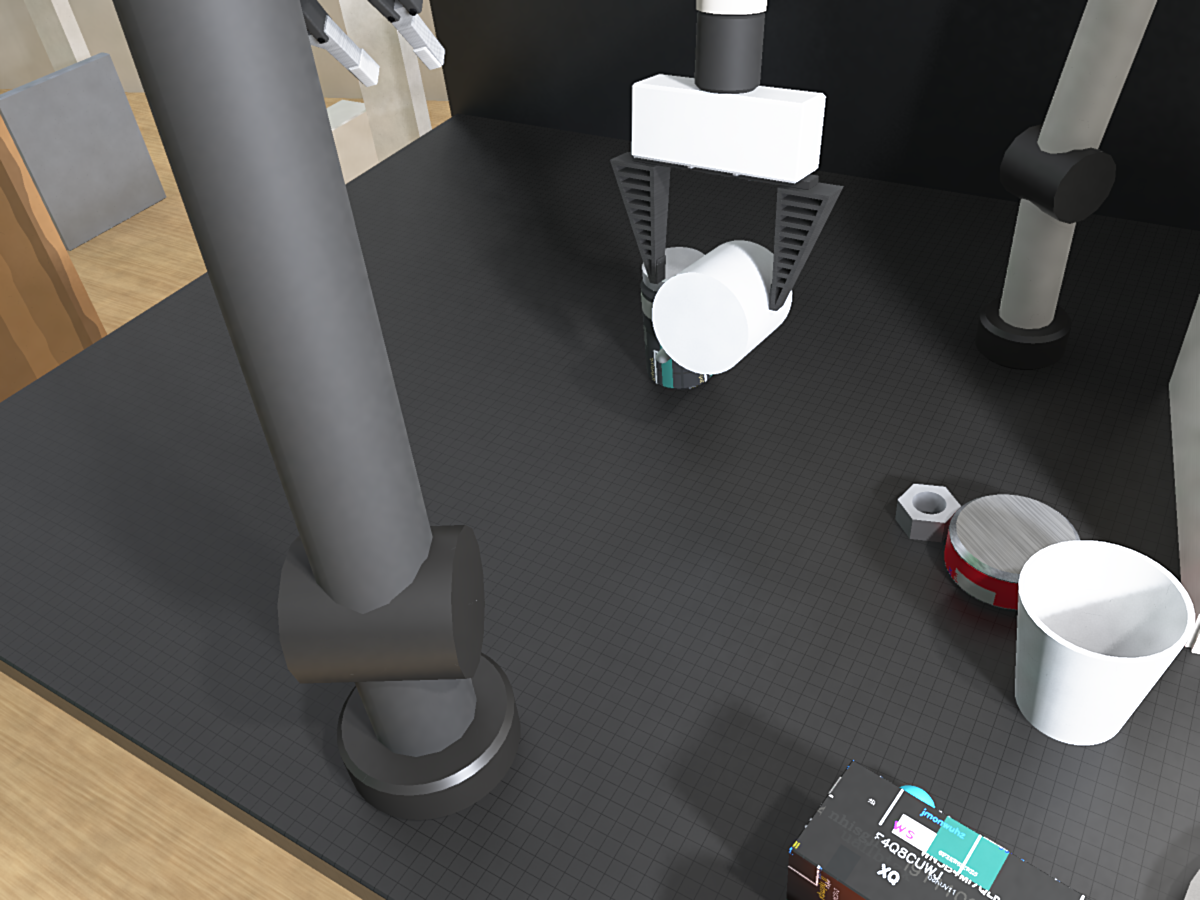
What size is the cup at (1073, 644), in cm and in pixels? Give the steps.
True size ≈ 11.8 cm
Endpoints: (1022, 713), (1142, 555)
Size in the image = √((1142 - 1022)² + (713 - 555)²) = 198 px
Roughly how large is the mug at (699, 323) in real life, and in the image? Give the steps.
True size ≈ 9.6 cm
Endpoints: (660, 350), (771, 275)
Size in the image = √((771 - 660)² + (350 - 275)²) = 134 px
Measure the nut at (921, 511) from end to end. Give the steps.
True size ≈ 3.9 cm
Endpoints: (896, 509), (952, 515)
Size in the image = √((952 - 896)² + (515 - 509)²) = 56 px
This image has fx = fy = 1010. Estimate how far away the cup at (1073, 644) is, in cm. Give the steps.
Depth = focal length × true size / size in the image = 1010 × 11.8 / 198 = 60.2 cm
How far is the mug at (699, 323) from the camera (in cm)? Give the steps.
Depth = focal length × true size / size in the image = 1010 × 9.6 / 134 = 72.4 cm
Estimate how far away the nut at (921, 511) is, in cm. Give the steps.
Depth = focal length × true size / size in the image = 1010 × 3.9 / 56 = 70.3 cm
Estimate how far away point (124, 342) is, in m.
1.053
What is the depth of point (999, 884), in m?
0.471
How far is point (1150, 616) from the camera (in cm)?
58.7
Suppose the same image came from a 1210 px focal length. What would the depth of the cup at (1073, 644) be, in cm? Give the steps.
Depth = focal length × true size / size in the image = 1210 × 11.8 / 198 = 72.1 cm
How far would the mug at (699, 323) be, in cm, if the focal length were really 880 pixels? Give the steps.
Depth = focal length × true size / size in the image = 880 × 9.6 / 134 = 63.0 cm
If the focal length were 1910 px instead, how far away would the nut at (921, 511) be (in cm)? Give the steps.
Depth = focal length × true size / size in the image = 1910 × 3.9 / 56 = 133.0 cm
